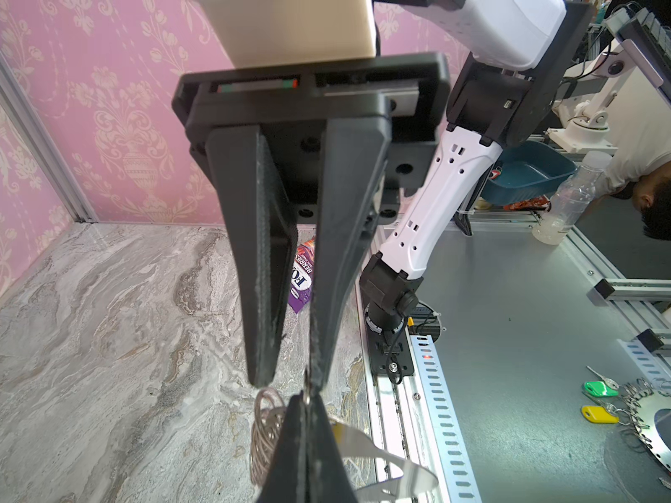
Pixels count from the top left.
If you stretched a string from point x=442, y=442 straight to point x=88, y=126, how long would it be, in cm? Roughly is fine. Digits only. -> 89
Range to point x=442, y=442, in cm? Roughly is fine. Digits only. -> 42
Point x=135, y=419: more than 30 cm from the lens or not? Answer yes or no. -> yes
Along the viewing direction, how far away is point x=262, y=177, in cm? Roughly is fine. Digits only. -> 9
